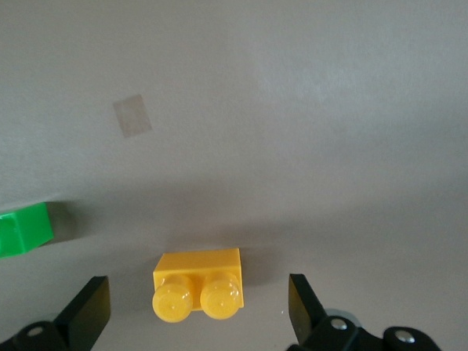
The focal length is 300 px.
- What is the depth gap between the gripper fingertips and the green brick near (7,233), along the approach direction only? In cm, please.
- 3.9 centimeters
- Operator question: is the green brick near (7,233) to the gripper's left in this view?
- yes
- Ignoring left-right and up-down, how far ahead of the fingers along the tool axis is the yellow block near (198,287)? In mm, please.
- 47 millimeters
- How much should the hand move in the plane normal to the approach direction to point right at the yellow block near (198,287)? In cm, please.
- 0.5 centimeters left and 2.7 centimeters down
